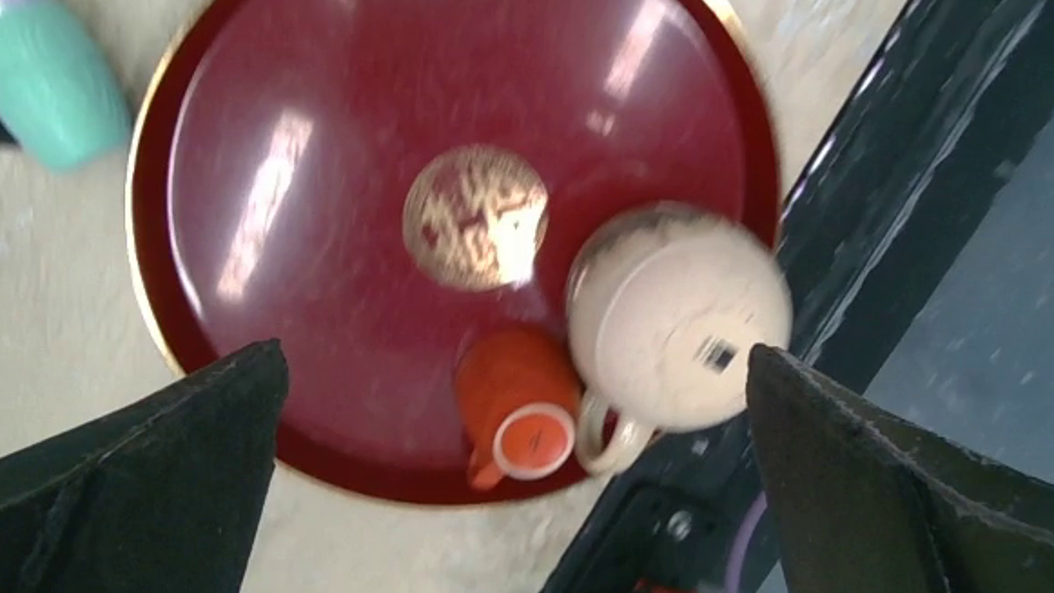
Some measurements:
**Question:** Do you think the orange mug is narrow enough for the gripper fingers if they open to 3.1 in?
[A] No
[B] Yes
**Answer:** B

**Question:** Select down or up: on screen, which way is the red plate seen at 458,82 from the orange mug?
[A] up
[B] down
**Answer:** A

